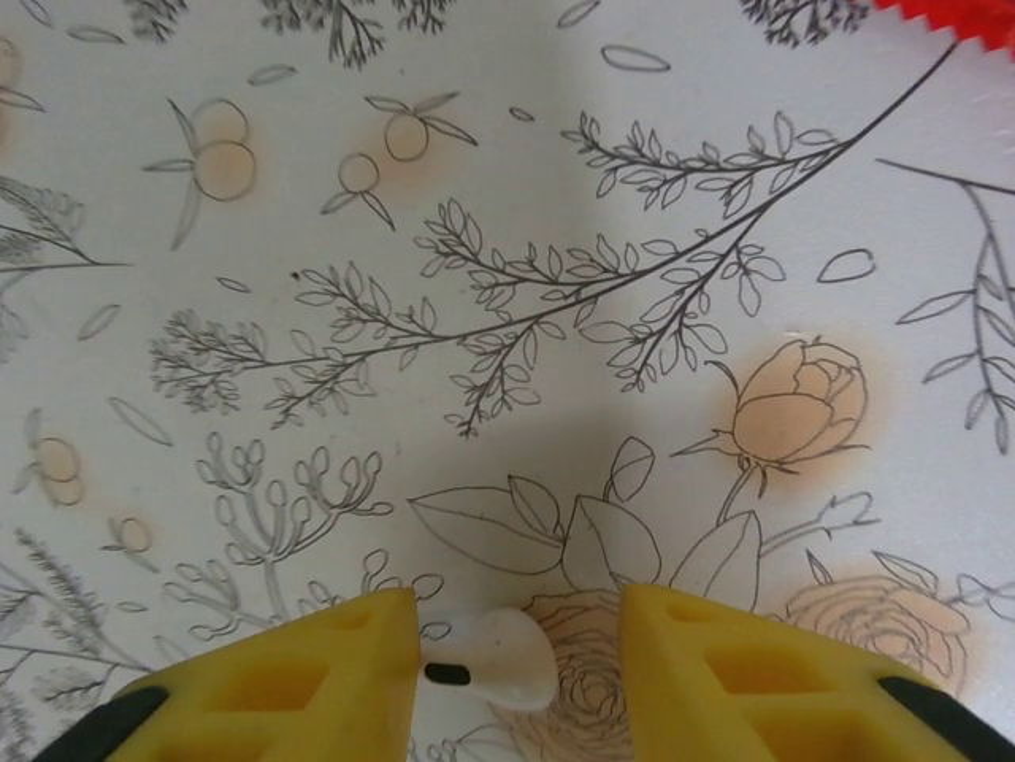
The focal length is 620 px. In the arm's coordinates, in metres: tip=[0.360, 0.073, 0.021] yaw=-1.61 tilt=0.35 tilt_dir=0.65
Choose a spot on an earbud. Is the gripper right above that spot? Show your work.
Earbud: pixel (494, 661)
Spot straight below the gripper: (529, 591)
Error right in the image ≈ -0.007 m
Error up in the image ≈ -0.012 m
Image right, in the arm's axes = (cos(yaw), sin(yaw)) = (cos(-1.61), sin(-1.61)) = (-0.039, -0.999)
Image up, in the arm's axes = (-sin(yaw), cos(yaw)) = (0.999, -0.039)
Move = error right × image right + error up × image up = -0.007 × (-0.039, -0.999) + (-0.012) × (0.999, -0.039) = (-0.012, 0.007) m
New position = tip + move = (0.360, 0.073) + (-0.012, 0.007) = (0.348, 0.080) m
Length of the move = √((-0.012)² + 0.007²) = 0.014 m
Lined up (within 0.02 m)? 0.014 < 0.02, so yes
